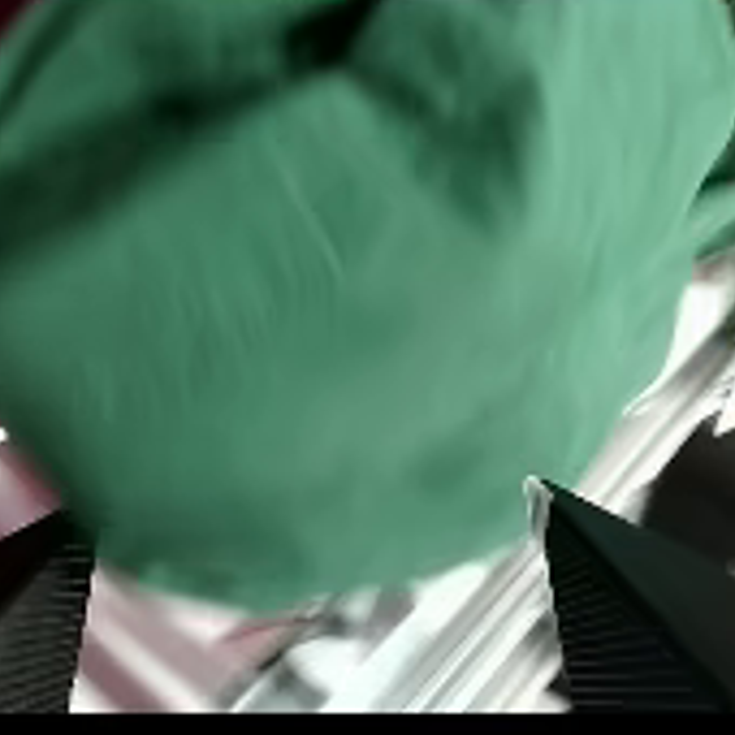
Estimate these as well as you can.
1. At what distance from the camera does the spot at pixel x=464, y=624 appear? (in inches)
22.9 inches
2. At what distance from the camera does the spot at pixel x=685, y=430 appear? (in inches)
29.7 inches
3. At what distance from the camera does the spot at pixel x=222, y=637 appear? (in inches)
14.7 inches
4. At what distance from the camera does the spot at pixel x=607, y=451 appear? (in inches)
27.1 inches
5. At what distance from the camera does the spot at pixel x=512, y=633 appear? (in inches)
24.5 inches
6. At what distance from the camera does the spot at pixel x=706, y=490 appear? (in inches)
28.5 inches
